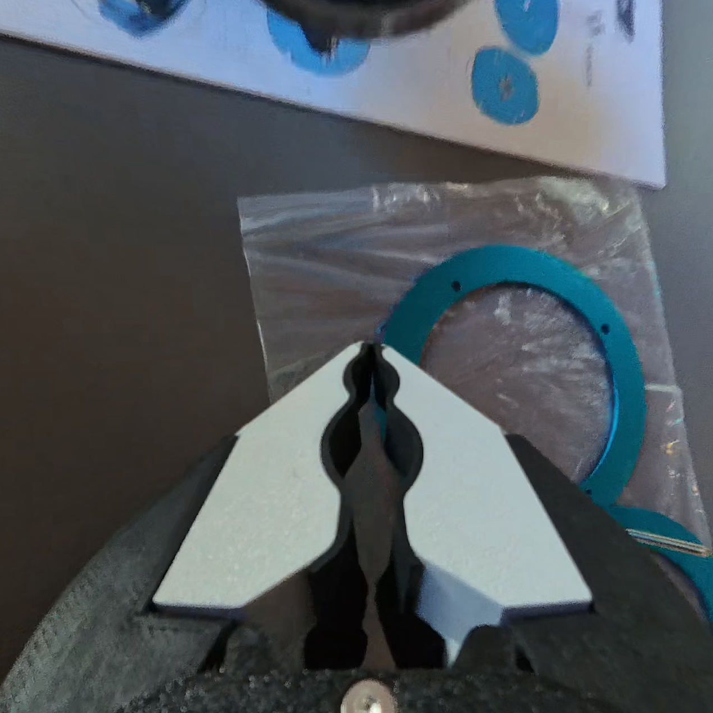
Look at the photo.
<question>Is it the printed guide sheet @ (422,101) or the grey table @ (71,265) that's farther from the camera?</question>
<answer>the printed guide sheet</answer>
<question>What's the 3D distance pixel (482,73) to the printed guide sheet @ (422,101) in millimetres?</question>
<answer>approximately 33 millimetres</answer>
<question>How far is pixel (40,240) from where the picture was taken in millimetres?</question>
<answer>approximately 153 millimetres</answer>
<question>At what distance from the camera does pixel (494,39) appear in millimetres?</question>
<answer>approximately 208 millimetres</answer>
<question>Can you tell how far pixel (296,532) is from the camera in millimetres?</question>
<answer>approximately 73 millimetres</answer>
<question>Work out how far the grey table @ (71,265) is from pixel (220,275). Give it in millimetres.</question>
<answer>approximately 45 millimetres</answer>
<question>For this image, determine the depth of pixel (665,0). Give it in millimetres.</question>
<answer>approximately 237 millimetres</answer>
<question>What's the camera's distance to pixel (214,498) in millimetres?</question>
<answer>approximately 80 millimetres</answer>
